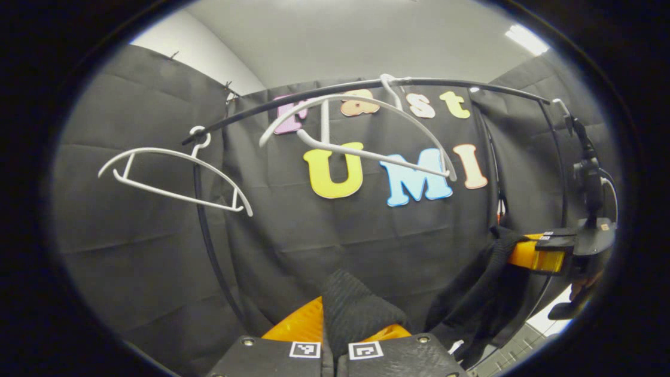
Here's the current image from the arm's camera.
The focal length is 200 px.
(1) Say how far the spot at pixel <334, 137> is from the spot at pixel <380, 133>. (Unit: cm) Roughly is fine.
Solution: 23 cm
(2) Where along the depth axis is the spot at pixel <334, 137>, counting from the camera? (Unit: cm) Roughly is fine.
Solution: 92 cm
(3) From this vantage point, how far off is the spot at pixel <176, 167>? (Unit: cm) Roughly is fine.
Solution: 65 cm
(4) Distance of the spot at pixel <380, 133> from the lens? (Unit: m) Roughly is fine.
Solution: 0.89 m
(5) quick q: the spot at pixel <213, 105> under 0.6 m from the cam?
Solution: no
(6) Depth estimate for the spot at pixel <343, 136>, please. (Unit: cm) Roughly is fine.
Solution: 91 cm
